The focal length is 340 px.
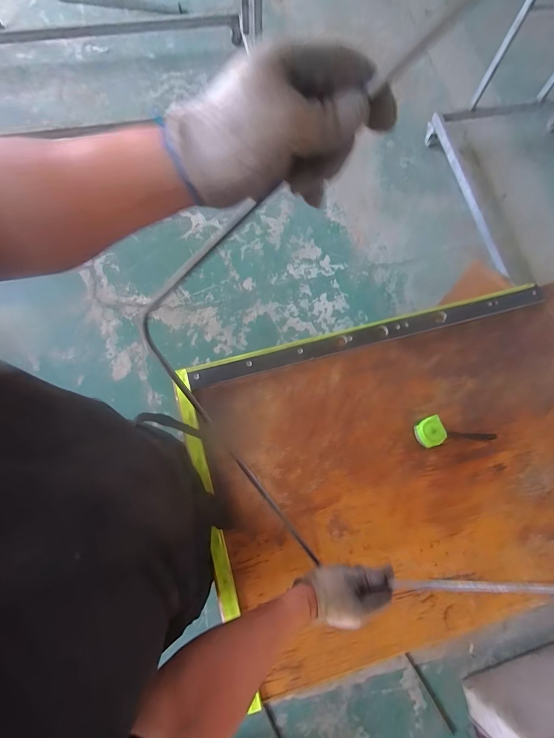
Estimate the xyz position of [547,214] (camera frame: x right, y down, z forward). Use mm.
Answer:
(1485, -834, 1995)

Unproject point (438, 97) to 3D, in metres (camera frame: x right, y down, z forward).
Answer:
(0.864, -1.437, 1.987)

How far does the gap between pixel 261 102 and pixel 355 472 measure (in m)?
0.63

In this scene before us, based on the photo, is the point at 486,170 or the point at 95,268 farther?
the point at 486,170

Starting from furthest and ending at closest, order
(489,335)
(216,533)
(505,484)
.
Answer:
(489,335), (505,484), (216,533)

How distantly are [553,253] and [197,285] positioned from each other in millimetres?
1842

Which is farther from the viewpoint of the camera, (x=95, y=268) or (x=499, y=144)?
(x=499, y=144)

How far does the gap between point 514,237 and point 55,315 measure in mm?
2376

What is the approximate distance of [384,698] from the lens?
1.18m

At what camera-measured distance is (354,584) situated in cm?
49.9

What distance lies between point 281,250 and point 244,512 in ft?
4.73

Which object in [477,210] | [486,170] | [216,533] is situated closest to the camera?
[216,533]

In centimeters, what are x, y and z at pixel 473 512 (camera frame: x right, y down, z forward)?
(40.3, 30.2, 68.6)

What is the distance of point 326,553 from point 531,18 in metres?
2.59

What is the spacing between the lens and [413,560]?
64.0 cm

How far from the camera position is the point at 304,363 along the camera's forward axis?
2.544 ft

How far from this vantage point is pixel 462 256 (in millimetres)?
1788

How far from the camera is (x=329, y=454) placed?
27.97 inches

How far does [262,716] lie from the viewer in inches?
46.08

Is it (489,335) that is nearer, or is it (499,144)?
(489,335)

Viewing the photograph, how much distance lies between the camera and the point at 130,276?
1730 millimetres

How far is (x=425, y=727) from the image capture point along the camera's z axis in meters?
1.14

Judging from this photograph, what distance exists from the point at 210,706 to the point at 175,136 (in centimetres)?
53.7
